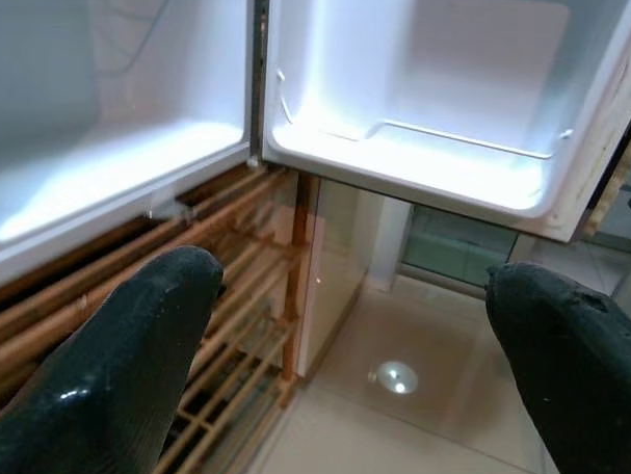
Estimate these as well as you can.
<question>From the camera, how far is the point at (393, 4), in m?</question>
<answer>Relative to the camera, the point at (393, 4) sits at a depth of 0.48 m.</answer>
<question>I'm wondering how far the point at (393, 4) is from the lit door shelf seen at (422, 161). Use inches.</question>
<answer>The lit door shelf seen at (422, 161) and the point at (393, 4) are 7 in apart.</answer>
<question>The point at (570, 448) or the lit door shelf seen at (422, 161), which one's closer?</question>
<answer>Of the lit door shelf seen at (422, 161) and the point at (570, 448), the one in front from the camera's view is the point at (570, 448).</answer>
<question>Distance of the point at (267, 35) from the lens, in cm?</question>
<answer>From where the picture was taken, the point at (267, 35) is about 49 cm away.</answer>
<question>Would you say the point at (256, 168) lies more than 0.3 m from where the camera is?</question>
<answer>Yes</answer>
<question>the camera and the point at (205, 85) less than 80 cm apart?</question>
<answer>Yes</answer>
